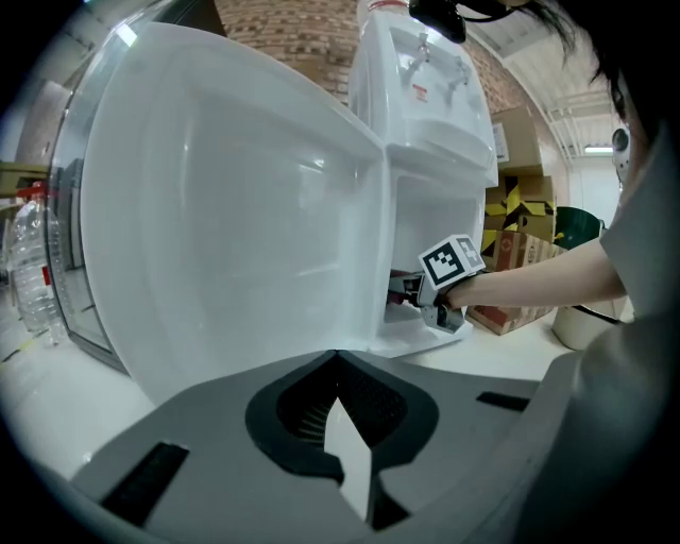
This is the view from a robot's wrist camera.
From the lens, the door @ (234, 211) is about 4in away.
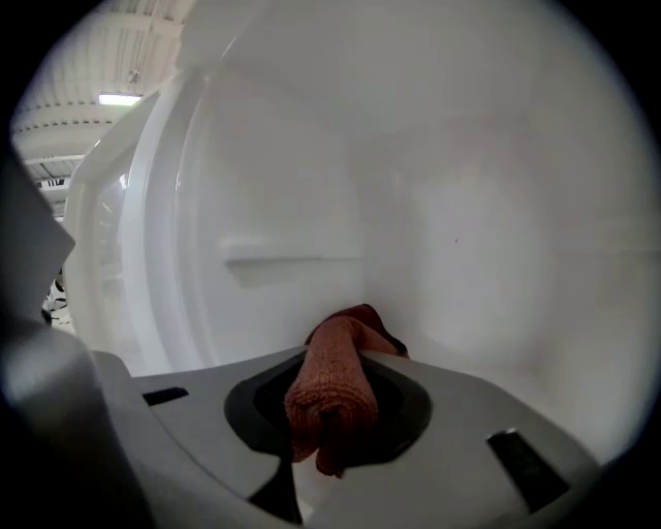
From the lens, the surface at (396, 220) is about 6in away.
